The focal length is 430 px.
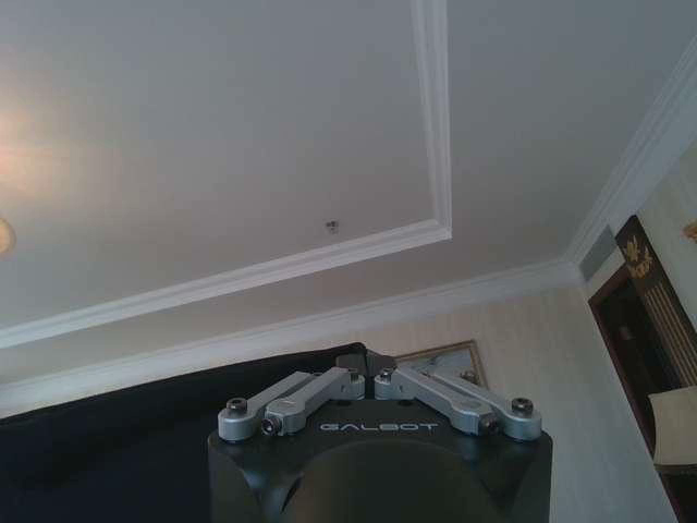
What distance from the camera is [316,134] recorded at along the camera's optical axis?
195.7cm

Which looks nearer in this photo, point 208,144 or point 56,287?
point 208,144

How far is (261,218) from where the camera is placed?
99.34 inches

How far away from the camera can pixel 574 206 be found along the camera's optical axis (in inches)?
109.54

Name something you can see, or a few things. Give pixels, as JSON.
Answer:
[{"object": "black cloth", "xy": [121, 447]}]

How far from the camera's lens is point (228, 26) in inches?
55.99

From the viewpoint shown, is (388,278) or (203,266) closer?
(203,266)

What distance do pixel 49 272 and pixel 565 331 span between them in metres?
3.769

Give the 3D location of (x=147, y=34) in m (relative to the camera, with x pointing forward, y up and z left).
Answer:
(1.401, 0.764, 0.651)

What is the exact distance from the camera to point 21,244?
2.351 meters

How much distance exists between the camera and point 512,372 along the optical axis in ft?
11.156

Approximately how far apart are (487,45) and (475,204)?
114.8 cm

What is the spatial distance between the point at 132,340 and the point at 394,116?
10.125ft

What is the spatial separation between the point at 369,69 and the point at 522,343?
8.679 ft

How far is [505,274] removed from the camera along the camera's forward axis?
3.682 metres

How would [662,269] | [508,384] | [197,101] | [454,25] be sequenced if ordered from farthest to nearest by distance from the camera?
[508,384], [662,269], [197,101], [454,25]

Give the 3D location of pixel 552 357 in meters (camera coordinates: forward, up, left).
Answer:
(3.368, -0.740, -1.656)

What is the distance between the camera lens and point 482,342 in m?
3.535
